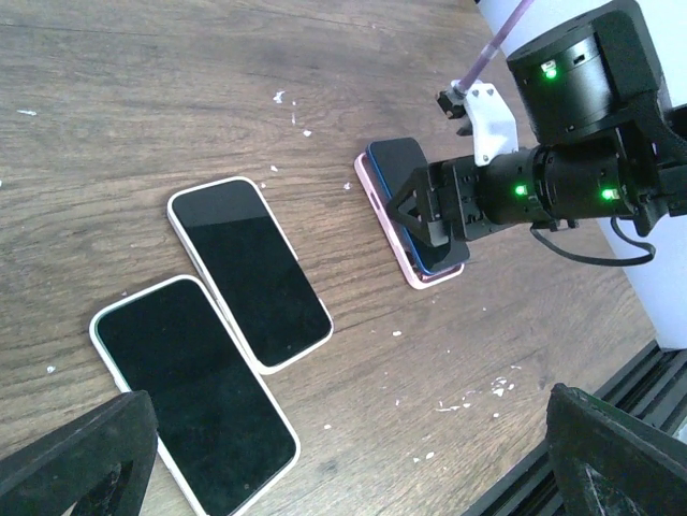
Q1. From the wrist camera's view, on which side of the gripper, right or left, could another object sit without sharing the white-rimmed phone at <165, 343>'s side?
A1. right

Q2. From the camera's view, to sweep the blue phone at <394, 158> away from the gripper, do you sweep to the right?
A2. yes

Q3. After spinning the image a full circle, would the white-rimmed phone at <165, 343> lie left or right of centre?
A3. left

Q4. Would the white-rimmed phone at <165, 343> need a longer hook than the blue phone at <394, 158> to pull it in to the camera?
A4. no

